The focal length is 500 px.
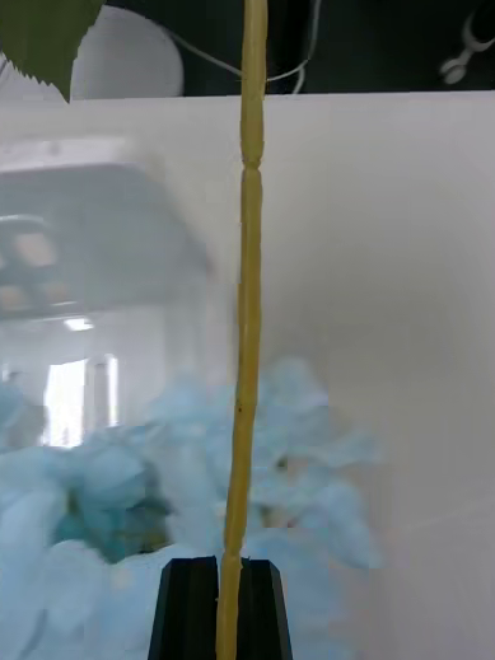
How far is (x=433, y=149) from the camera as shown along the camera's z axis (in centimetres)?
35.7

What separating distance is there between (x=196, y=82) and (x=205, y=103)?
3.660 ft

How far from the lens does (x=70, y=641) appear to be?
148mm

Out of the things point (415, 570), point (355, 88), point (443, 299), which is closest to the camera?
point (415, 570)

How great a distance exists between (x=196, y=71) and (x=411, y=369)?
51.96 inches

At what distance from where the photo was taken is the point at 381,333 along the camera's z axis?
30.0 cm

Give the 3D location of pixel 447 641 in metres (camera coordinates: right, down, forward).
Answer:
(0.095, 0.149, 0.241)

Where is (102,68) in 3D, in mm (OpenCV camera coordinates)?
(-369, -669, 1240)

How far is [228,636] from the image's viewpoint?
0.270 ft

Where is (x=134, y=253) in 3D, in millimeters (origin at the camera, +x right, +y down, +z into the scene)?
(-56, -38, 245)

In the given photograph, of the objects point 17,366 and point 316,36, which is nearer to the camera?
point 17,366

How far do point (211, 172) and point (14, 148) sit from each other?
0.162 metres

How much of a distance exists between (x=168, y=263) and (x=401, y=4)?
1637mm

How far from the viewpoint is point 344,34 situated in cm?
144.0

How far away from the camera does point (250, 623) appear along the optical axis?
88mm

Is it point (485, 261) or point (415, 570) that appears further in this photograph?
point (485, 261)

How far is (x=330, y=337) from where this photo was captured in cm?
29.7

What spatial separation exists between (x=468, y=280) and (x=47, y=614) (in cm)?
28.6

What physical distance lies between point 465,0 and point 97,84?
1138 millimetres

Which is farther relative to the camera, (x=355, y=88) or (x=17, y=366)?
(x=355, y=88)

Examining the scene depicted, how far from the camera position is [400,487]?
0.267 m

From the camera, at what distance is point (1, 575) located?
154 mm

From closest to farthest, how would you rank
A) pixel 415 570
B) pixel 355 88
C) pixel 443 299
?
pixel 415 570 → pixel 443 299 → pixel 355 88
